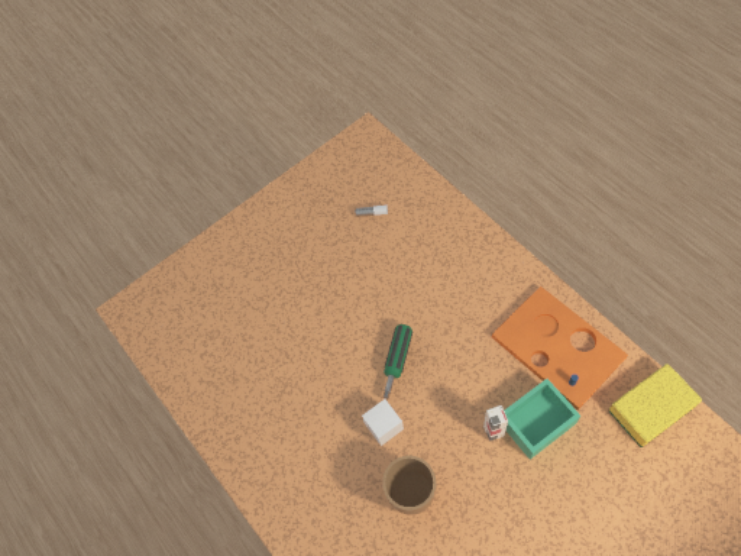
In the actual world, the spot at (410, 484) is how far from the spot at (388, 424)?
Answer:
3.2 inches
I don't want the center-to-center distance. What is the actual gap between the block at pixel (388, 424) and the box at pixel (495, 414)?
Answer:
4.2 inches
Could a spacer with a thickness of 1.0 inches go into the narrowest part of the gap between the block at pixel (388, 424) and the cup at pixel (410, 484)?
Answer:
Yes
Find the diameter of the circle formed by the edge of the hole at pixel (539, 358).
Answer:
1.0 inches
